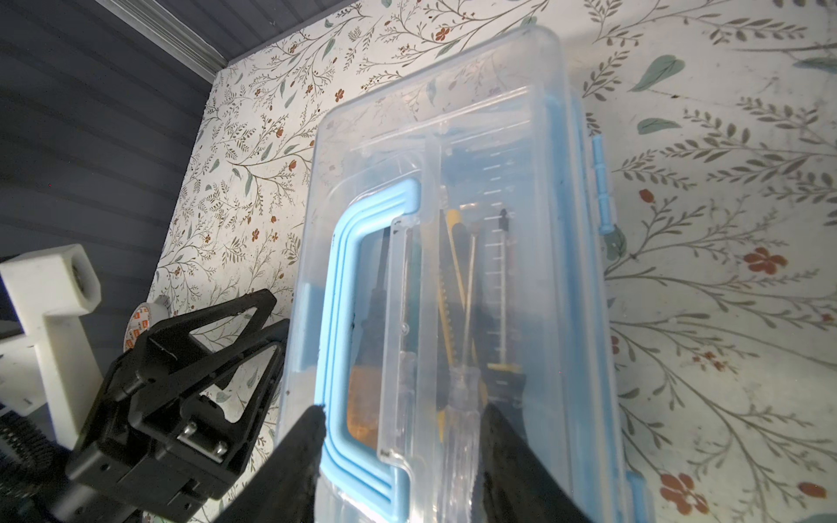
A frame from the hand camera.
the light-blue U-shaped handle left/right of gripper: left
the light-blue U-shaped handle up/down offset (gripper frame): down 39 millimetres
